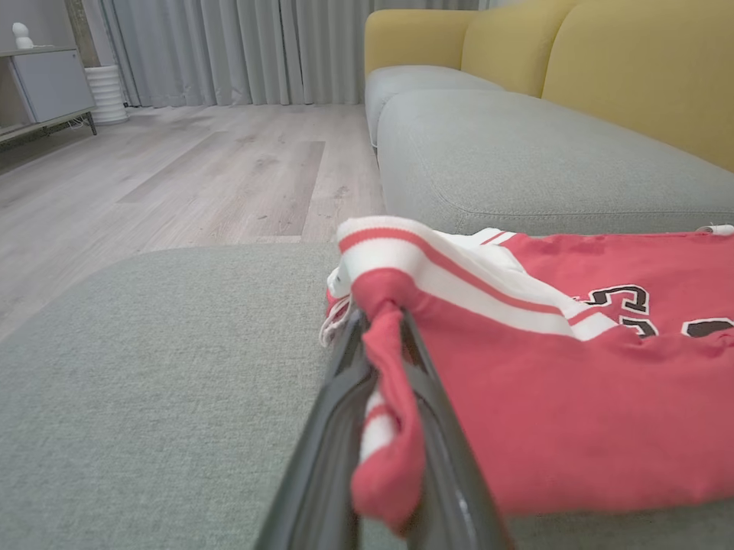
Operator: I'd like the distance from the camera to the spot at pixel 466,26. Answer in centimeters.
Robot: About 229.3 cm.
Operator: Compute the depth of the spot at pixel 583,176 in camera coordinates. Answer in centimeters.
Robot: About 52.6 cm.
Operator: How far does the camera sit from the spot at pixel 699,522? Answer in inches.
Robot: About 4.7 in.
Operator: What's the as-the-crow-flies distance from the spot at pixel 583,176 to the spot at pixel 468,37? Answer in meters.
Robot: About 2.168 m.
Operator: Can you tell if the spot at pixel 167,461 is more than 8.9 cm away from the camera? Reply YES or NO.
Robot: YES.
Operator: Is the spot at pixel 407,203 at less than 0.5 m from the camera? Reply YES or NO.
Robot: NO.
